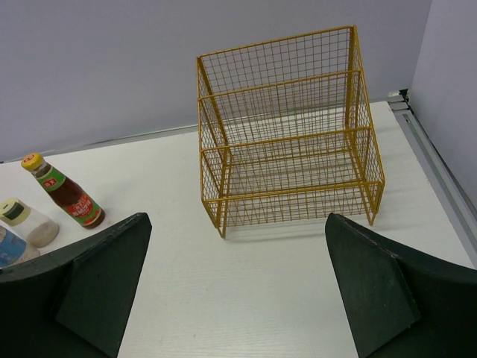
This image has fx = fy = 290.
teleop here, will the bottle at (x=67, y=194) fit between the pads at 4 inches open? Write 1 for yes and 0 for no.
1
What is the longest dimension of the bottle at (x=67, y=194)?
0.187 metres
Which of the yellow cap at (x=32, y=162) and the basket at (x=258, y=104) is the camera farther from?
the basket
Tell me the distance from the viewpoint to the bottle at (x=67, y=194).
0.538 metres
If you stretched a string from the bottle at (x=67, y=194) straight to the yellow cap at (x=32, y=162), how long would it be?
0.083 metres
